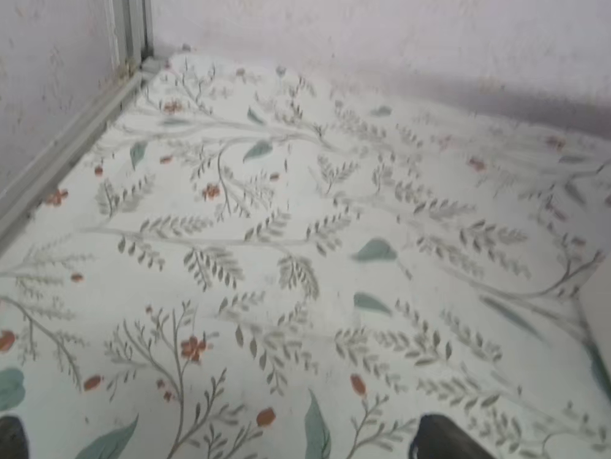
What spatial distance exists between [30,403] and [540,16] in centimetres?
47.9

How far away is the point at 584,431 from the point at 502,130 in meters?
0.255

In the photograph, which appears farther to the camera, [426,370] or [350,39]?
[350,39]

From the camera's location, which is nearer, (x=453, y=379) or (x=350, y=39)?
(x=453, y=379)

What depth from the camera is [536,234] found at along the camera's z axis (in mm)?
324

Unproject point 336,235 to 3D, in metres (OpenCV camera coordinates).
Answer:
(0.018, 0.003, 0.285)

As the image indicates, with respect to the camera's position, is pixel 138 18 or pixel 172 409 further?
pixel 138 18

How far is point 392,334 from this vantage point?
0.243 meters

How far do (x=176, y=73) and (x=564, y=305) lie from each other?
352 millimetres

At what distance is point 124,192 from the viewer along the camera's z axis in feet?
0.890

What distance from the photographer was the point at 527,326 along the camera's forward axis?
0.876 ft

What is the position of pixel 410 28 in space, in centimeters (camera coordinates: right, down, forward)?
(9.9, -18.6, 42.2)

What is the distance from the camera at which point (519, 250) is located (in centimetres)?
30.9

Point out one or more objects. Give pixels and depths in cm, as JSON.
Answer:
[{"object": "flowered tabletop", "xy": [248, 255], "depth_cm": 25.8}]

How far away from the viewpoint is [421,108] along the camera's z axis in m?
0.417

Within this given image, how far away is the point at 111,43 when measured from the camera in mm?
422

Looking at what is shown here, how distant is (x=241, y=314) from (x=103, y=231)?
0.104 metres

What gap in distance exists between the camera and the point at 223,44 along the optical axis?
45.1cm
